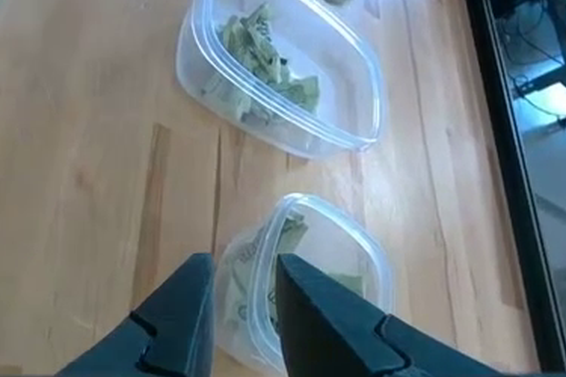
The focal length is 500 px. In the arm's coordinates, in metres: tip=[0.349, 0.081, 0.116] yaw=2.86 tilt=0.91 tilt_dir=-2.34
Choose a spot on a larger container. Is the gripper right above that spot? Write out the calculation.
Larger container: pixel (326, 53)
Going straight down, the gripper lands at: (77, 344)
Gap right in the image ~ 0.158 m
Gap up in the image ~ 0.214 m
Image right, in the arm's axes = (cos(yaw), sin(yaw)) = (cos(2.86), sin(2.86)) = (-0.961, 0.278)
Image up, in the arm's axes = (-sin(yaw), cos(yaw)) = (-0.278, -0.961)
Move = gap right * image right + gap up * image up = 0.158 * (-0.961, 0.278) + 0.214 * (-0.278, -0.961) = (-0.211, -0.162) m
Target = tip + move = (0.349, 0.081) + (-0.211, -0.162) = (0.138, -0.081) m
Distance to move = sqrt((-0.211)**2 + (-0.162)**2) = 0.266 m
Lined up (within 0.02 m)? 0.266 >= 0.02, so no
